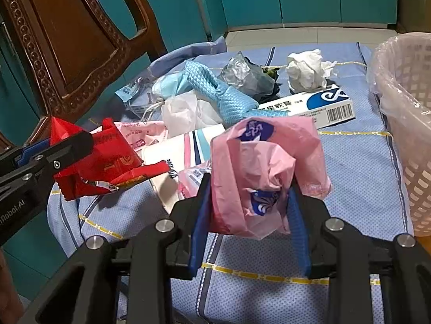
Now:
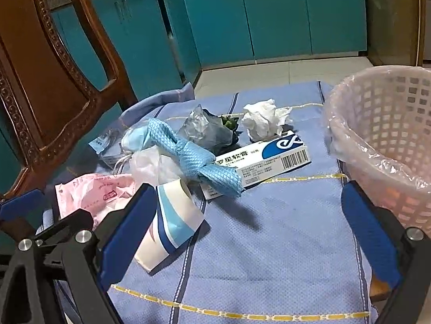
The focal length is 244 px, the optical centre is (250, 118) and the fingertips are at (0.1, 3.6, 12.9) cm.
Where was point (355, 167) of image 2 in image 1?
[402, 125]
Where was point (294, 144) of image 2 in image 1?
[339, 97]
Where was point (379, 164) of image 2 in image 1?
[430, 121]
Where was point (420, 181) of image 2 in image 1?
out of view
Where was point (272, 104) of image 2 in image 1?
[319, 55]
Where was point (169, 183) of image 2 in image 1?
[209, 129]
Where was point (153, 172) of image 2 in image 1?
[189, 117]
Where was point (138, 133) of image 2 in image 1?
[172, 79]
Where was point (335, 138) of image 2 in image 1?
[383, 94]
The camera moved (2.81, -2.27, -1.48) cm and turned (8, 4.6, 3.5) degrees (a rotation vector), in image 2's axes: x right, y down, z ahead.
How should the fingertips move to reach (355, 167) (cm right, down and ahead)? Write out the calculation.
Match in image 1: (402, 125)
Lens distortion: too large to triangulate
Estimated depth ≈ 24.4 cm
Right of the camera ≈ 11.4 cm
Down from the camera ≈ 5.4 cm
From the fingertips = (right, down, depth) - fingertips = (11.4, 5.4, 24.4) - (0.1, 3.6, 12.9) = (11.3, 1.8, 11.5) cm
Between the fingers? no
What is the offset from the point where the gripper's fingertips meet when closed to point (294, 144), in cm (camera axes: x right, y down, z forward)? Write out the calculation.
Match in image 1: (339, 97)
Lens distortion: too large to triangulate
Estimated depth ≈ 29.5 cm
Right of the camera = (x - centre x) * depth / focal length = (294 - 250) * 29.5 / 244 = 5.3 cm
Down from the camera = (y - centre y) * depth / focal length = (144 - 118) * 29.5 / 244 = 3.1 cm
From the fingertips = (right, down, depth) - fingertips = (5.3, 3.1, 29.5) - (0.1, 3.6, 12.9) = (5.2, -0.5, 16.6) cm
Between the fingers? no
